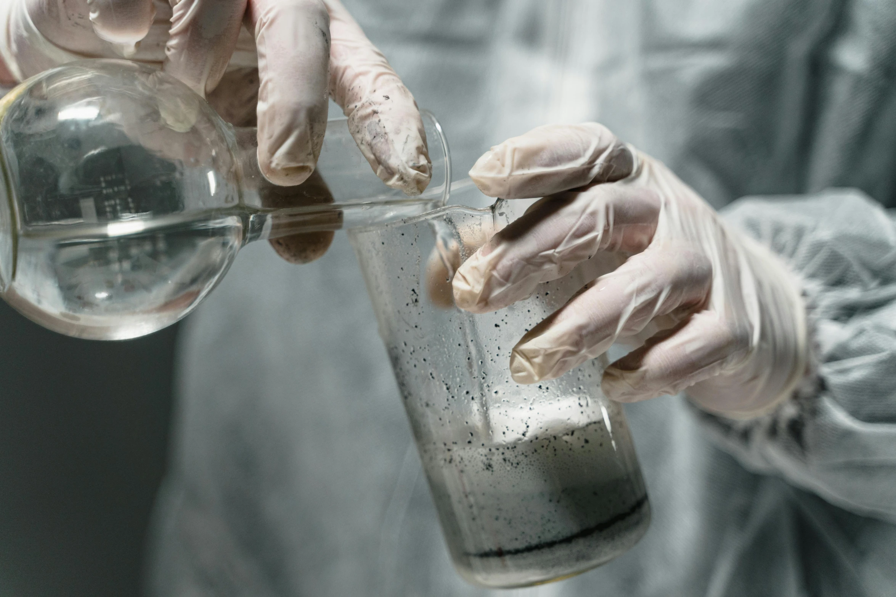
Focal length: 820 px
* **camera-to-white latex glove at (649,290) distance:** 28.9 cm
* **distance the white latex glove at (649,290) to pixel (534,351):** 5.4 cm
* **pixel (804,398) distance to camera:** 39.6 cm
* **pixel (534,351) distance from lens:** 26.4 cm
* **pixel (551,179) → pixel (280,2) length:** 10.9 cm
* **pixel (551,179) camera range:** 28.0 cm
